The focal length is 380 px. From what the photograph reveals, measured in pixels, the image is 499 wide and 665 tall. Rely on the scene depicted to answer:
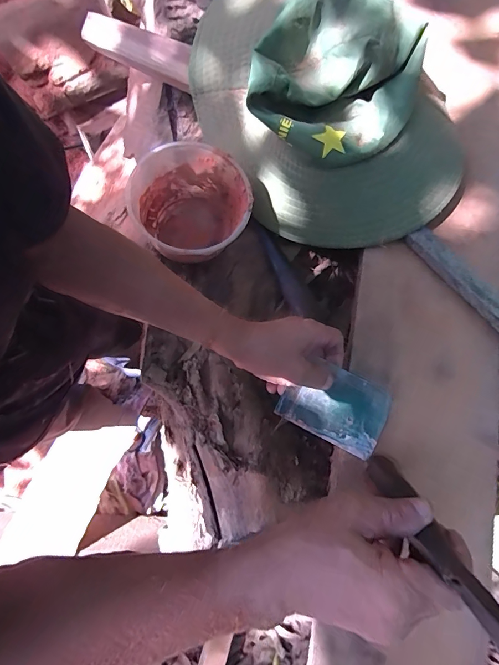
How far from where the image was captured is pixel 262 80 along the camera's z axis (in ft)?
1.119

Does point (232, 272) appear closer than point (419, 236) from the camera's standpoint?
No

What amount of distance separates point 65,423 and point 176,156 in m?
0.627

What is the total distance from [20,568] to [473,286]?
1.609 ft

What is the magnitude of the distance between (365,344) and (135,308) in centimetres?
25.7

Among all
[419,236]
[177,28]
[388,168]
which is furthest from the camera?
[177,28]

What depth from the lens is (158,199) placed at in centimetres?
47.8

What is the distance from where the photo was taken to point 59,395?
0.598 meters

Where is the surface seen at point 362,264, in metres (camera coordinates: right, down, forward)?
(0.132, -0.081, 0.444)

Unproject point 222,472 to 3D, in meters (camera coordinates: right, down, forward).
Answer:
(-0.036, 0.183, 0.522)

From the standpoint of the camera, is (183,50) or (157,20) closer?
(183,50)

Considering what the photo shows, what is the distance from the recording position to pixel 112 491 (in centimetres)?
119.3

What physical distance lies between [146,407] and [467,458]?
3.273ft

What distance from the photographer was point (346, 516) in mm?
274

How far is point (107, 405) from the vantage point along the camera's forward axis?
101.7 centimetres

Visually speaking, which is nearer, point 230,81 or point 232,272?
point 230,81

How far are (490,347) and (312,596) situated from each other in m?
0.326

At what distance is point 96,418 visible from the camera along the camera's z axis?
1.010 metres

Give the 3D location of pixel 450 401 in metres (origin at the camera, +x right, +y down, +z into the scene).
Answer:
(0.223, 0.075, 0.437)

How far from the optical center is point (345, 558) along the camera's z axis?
0.837 feet

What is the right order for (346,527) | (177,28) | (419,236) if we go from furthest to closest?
1. (177,28)
2. (419,236)
3. (346,527)

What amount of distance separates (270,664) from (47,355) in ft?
3.974

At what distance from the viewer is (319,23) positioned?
384 millimetres
